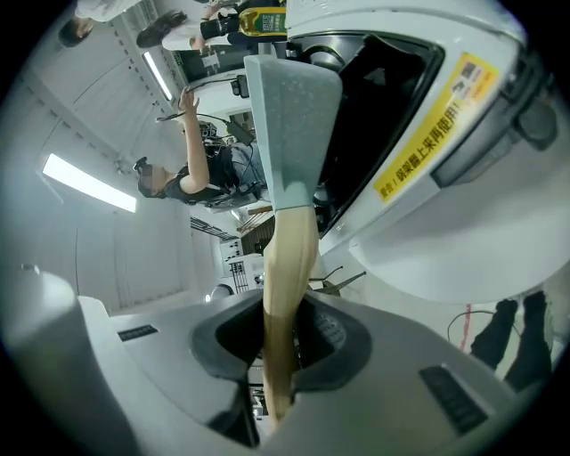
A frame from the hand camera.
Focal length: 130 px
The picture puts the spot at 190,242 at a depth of 2.5 m.
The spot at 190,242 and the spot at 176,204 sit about 0.9 m from each other.
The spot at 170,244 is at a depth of 2.0 m.
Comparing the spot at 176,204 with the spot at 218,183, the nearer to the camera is the spot at 218,183.
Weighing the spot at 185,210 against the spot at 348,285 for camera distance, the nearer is the spot at 348,285.
